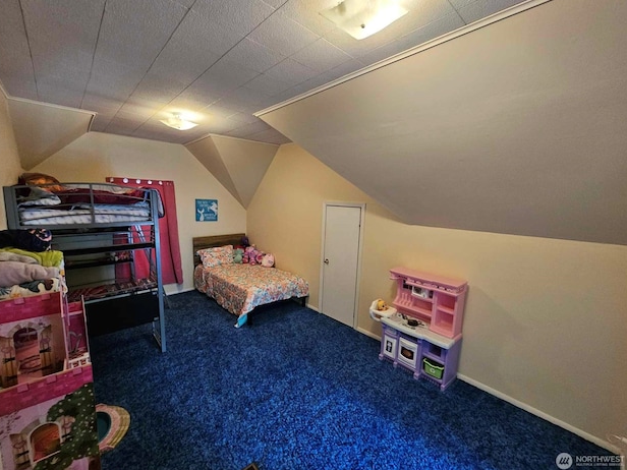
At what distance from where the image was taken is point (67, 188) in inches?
95.9

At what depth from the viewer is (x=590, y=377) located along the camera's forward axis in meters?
2.08

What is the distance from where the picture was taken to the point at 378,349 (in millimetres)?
3216

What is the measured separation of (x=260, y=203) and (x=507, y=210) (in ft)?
12.9

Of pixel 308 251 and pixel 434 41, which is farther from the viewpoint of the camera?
pixel 308 251

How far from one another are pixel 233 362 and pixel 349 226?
85.1 inches

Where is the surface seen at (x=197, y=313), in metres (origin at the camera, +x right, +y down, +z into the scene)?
(-1.74, 1.19, 3.97)

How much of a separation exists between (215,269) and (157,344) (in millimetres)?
1611

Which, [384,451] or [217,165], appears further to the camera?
[217,165]

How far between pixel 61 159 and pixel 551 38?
5.02m

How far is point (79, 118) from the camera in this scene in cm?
287

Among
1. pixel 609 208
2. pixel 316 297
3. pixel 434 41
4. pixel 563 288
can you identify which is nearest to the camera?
pixel 434 41

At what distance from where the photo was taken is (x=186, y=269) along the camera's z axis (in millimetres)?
4812

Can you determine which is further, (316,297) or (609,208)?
(316,297)

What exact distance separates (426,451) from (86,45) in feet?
11.4

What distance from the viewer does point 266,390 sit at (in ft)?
8.10

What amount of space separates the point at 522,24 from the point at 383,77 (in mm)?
699

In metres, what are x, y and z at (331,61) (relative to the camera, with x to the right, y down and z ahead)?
(0.11, -1.06, 1.63)

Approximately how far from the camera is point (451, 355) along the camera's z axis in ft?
8.61

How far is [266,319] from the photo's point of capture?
3.85 meters

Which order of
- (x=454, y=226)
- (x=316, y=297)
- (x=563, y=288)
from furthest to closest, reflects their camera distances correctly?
(x=316, y=297)
(x=454, y=226)
(x=563, y=288)

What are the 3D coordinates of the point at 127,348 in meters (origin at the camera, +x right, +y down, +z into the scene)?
(-2.14, 1.31, 3.03)

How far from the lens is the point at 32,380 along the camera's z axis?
99 cm
